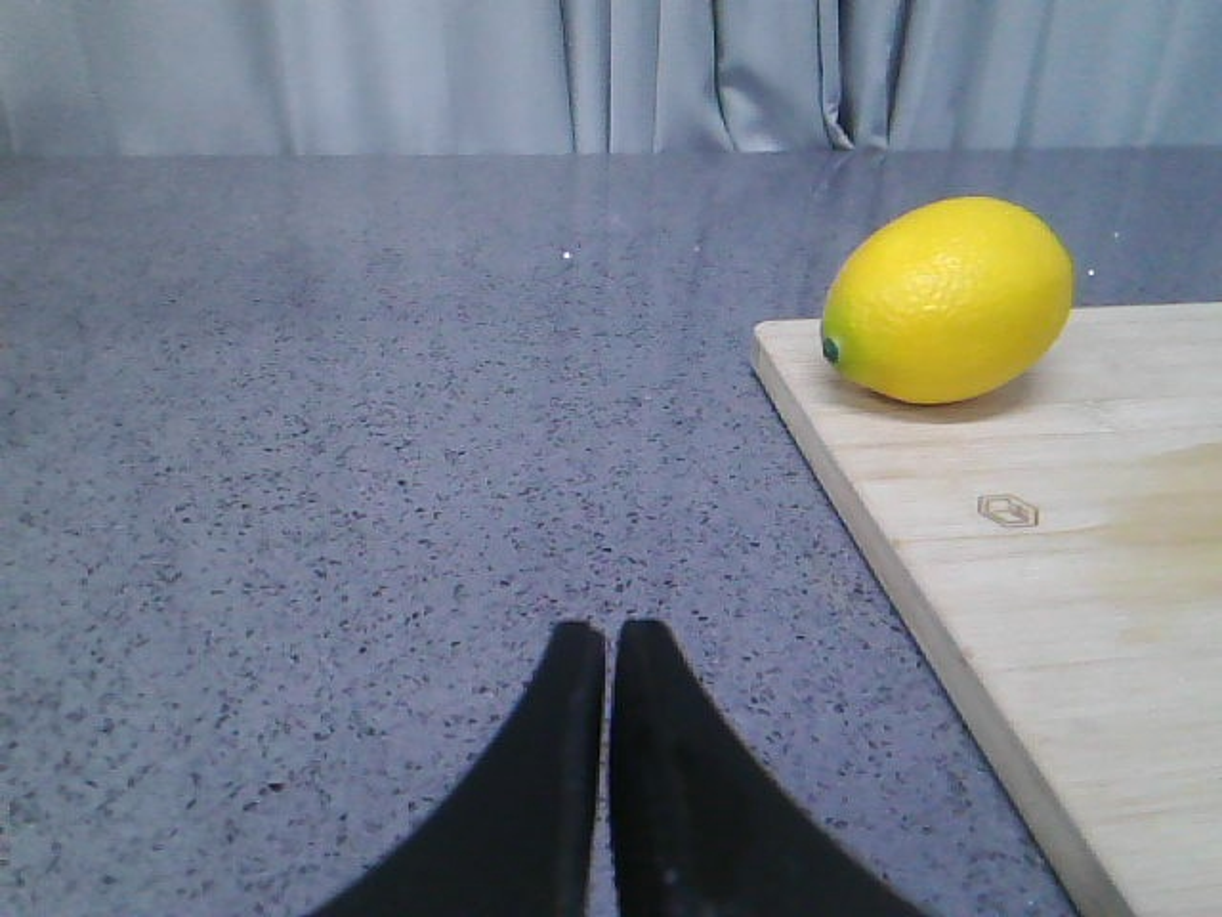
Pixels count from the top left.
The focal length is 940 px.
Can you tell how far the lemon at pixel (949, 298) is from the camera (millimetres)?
293

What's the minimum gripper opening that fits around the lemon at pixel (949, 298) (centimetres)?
7.8

